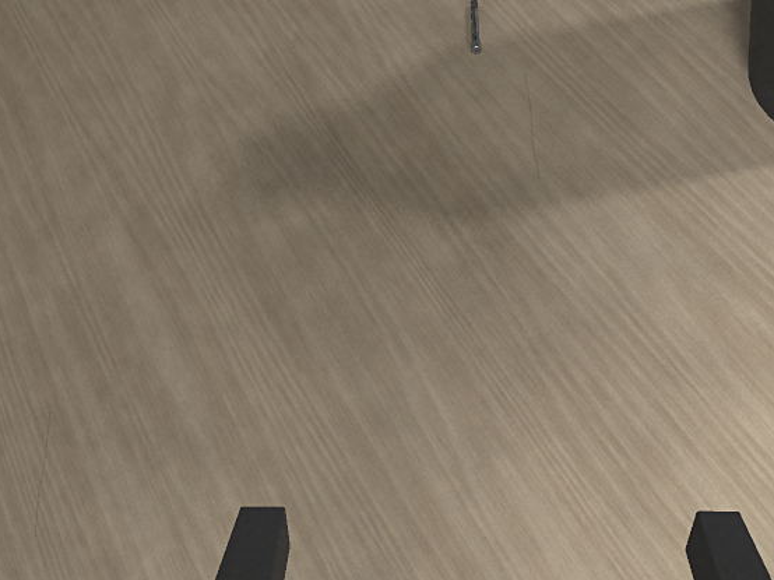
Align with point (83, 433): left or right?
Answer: Left.
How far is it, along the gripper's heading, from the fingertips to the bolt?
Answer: Approx. 25 cm.
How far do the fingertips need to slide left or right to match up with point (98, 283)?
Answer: 14 cm left.
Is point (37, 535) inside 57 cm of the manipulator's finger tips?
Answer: Yes.
